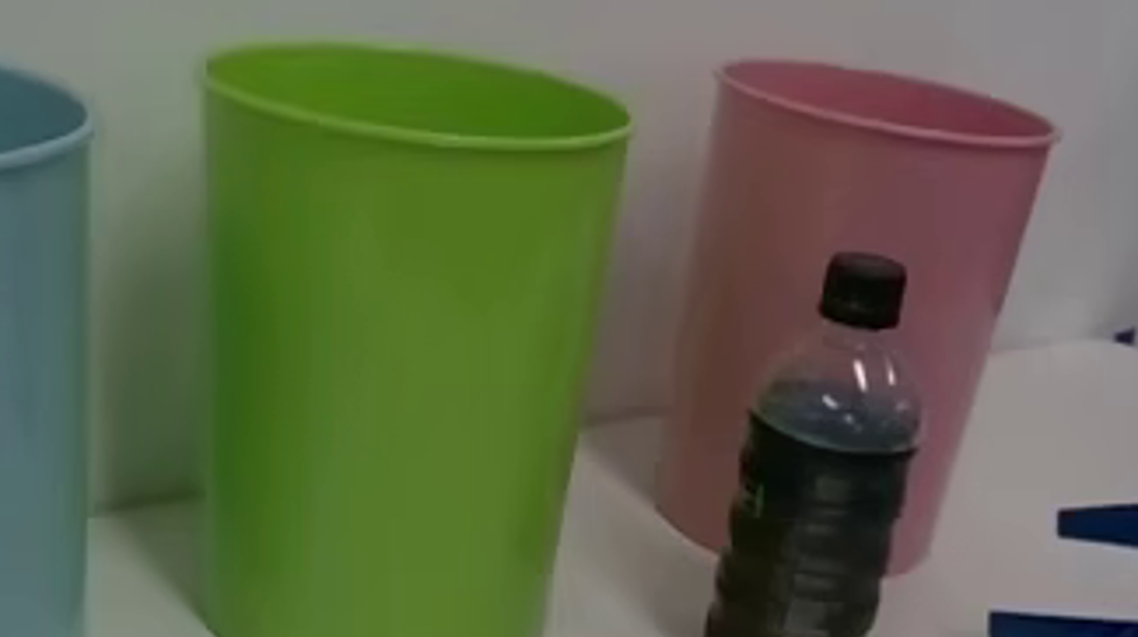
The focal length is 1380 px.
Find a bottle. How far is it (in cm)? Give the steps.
Location: (814, 484)
Edge pixels: (741, 460), (904, 499)
Apparent size = √((904 − 741)² + (499 − 460)²) = 168 px
Physical size ≈ 6.1 cm
Depth = focal length × physical size ÷ apparent size = 1380 × 6.1 ÷ 168 = 50.1 cm
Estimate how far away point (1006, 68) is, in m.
0.85
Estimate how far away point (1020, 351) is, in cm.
99.0
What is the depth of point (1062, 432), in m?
0.86
